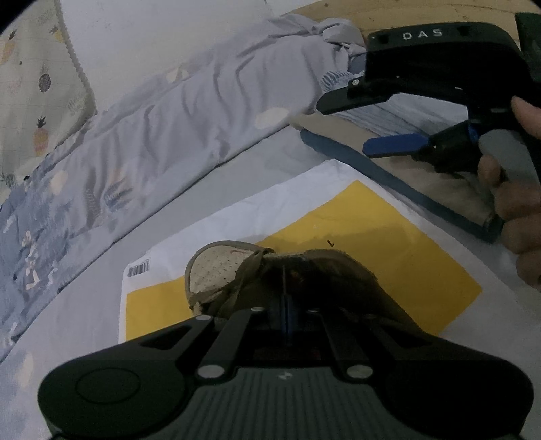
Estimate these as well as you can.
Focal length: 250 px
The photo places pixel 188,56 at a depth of nine hundred thirty millimetres.
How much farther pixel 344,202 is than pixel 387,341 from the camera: two hundred nineteen millimetres.
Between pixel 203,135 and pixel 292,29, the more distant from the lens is pixel 292,29.
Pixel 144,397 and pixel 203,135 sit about seven hundred eight millimetres from each other.
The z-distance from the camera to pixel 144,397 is forty-four millimetres.
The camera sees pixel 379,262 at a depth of two hundred twenty-two millimetres.
